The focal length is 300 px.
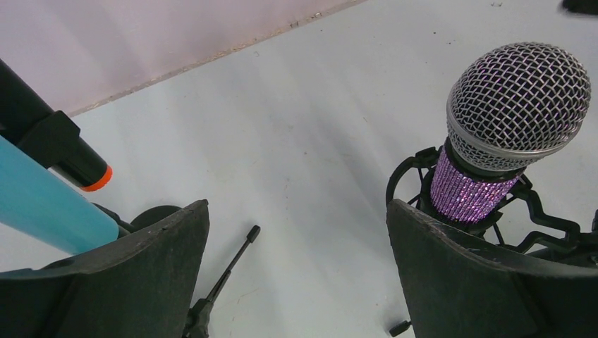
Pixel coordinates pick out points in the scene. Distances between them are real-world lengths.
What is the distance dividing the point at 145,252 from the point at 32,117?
0.673ft

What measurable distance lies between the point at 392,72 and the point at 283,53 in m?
0.189

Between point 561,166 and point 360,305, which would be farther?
point 561,166

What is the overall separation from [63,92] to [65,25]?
0.126 meters

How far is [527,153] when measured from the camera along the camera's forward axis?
0.400 feet

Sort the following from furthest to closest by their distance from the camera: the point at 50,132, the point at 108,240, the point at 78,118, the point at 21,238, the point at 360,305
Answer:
the point at 78,118, the point at 21,238, the point at 360,305, the point at 50,132, the point at 108,240

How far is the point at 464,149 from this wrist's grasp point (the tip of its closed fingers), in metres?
0.082

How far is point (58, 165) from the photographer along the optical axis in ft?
0.812

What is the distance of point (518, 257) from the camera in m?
0.079

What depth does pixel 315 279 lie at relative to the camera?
36.5 cm

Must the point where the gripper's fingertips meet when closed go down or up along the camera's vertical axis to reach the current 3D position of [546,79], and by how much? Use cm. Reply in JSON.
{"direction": "up", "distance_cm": 5.3}

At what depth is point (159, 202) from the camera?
43.0 centimetres

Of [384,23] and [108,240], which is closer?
[108,240]

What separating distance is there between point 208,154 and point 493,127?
0.398 m

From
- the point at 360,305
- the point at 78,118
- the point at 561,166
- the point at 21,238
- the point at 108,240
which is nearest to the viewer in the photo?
the point at 108,240

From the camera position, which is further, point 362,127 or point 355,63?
point 355,63

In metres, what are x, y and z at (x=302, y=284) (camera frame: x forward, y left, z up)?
(0.364, -0.002, -0.139)

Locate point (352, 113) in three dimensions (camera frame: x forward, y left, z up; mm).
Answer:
(464, -78, 85)

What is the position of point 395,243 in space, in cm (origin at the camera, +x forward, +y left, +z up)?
(13.7, -4.3, -3.4)

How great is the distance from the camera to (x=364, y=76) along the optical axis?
49.3 cm

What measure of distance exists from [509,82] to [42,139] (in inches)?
11.64

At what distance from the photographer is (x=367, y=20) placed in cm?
54.9

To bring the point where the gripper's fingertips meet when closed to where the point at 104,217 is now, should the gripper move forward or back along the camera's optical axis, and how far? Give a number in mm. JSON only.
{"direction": "forward", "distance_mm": 56}

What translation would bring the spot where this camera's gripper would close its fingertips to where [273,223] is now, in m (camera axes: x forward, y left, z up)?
(0.251, 0.035, -0.053)

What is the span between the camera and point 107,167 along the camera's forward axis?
288mm

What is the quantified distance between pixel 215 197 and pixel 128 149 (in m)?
0.175

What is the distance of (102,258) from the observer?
0.079 m
